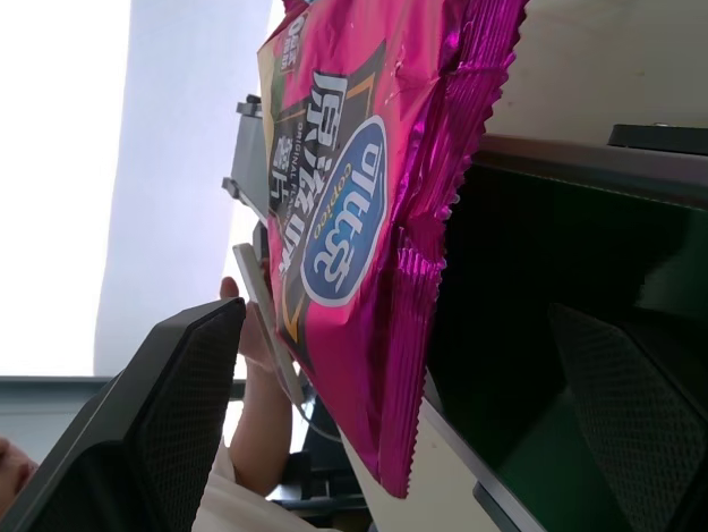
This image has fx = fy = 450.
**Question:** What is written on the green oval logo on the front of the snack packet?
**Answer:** The oval logo is blue, not green, and it has Chinese characters and the word "copico" on it.

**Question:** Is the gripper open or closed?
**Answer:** It is open.

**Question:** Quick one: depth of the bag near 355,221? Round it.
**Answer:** The camera is 10 cm from the bag near 355,221.

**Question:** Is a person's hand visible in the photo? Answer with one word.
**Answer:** Yes

